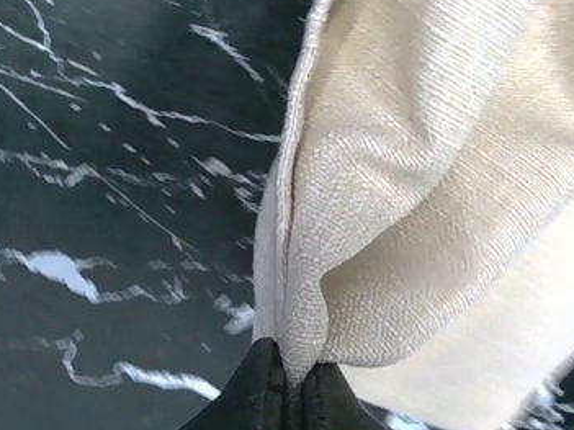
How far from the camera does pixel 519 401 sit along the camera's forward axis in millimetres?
307

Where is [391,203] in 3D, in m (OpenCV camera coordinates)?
(0.019, -0.002, 0.129)

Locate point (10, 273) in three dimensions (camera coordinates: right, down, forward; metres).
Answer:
(-0.100, 0.022, 0.257)

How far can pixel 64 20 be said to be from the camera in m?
0.228

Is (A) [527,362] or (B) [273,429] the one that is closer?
(B) [273,429]

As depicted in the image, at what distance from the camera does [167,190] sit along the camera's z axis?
0.253 metres

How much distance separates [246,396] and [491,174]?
0.252ft

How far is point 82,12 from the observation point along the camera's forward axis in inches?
8.96

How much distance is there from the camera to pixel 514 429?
32.1 cm

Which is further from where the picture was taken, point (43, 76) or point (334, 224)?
point (43, 76)

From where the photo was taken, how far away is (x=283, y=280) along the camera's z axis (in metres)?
0.130

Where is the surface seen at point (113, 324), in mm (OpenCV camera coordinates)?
(-66, 42, 270)

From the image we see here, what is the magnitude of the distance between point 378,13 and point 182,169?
0.134 meters

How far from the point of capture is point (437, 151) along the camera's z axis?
12.7 centimetres

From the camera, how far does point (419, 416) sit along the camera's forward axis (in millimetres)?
298

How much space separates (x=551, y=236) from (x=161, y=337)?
0.517ft

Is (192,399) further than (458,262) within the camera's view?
Yes

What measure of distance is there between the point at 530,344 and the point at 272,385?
21.1 centimetres

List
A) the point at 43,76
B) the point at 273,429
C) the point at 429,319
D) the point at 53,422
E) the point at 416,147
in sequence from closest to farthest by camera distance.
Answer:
the point at 273,429 → the point at 416,147 → the point at 429,319 → the point at 43,76 → the point at 53,422

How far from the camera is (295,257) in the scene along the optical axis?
12.8cm

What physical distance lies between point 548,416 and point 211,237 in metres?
0.182

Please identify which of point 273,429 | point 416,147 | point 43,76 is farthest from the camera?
point 43,76
